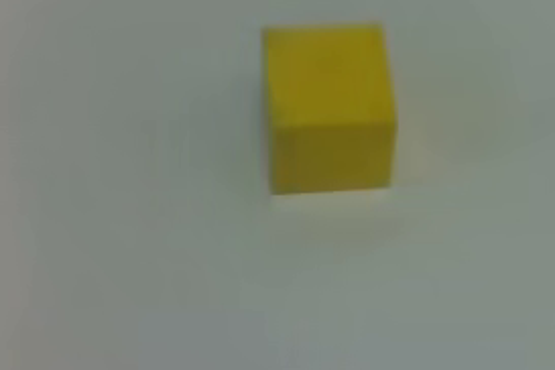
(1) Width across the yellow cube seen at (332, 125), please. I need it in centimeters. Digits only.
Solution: 3.8
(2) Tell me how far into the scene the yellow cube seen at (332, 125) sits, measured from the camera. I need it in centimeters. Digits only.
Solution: 37.5
